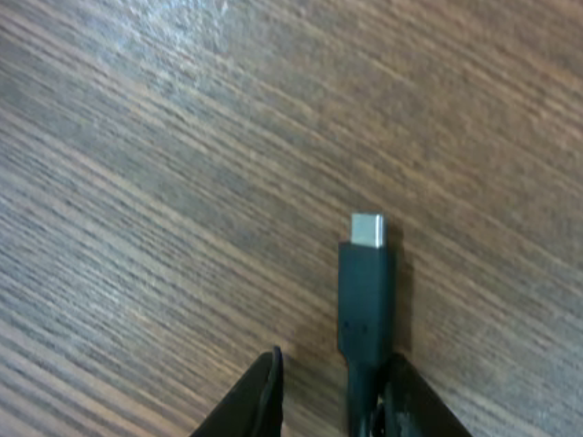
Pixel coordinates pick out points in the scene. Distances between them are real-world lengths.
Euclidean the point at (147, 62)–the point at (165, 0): 13 millimeters.
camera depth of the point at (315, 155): 93 millimeters.
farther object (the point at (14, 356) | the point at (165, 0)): The point at (14, 356).
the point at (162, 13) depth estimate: 95 millimeters.
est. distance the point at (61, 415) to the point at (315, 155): 90 millimeters.
